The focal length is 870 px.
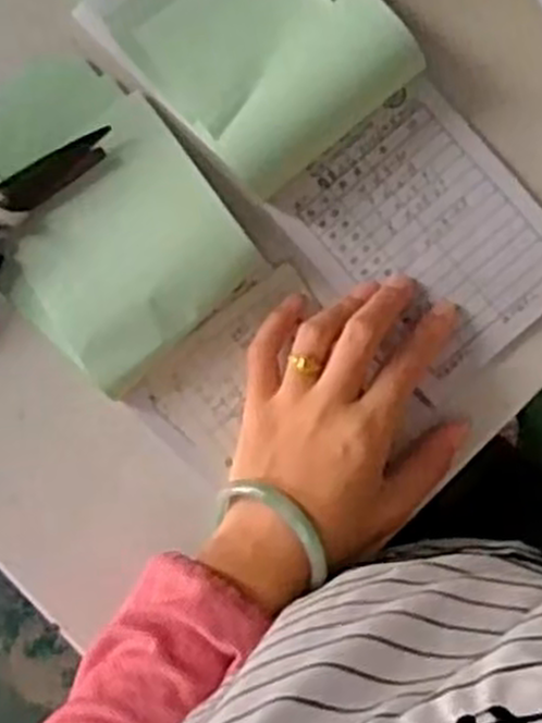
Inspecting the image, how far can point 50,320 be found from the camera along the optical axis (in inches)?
17.58

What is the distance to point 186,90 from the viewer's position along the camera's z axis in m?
0.437

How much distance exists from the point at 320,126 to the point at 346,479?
170mm

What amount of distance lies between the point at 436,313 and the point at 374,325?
40 millimetres

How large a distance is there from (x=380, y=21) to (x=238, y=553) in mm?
262

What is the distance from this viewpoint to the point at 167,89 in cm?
44.1

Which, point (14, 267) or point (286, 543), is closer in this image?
point (286, 543)

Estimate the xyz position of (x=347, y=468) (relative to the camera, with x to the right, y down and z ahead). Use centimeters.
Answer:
(3.5, 4.8, 40.0)

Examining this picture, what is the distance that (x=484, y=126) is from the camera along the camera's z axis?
0.440 m

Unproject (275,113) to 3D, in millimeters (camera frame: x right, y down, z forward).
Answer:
(2, -121, 417)

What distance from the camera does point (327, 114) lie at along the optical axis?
1.370 feet

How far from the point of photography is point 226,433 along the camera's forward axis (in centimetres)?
45.0

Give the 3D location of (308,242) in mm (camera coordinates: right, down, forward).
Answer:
(19, -62, 445)

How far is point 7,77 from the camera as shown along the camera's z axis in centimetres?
46.0

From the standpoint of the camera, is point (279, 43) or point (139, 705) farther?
point (279, 43)

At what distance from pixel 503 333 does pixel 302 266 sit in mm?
108

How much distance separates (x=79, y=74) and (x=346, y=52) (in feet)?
0.471

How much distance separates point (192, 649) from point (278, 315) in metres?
0.160

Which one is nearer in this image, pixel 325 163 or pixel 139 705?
pixel 139 705

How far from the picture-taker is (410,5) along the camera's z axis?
44.1cm

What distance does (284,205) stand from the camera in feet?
1.456
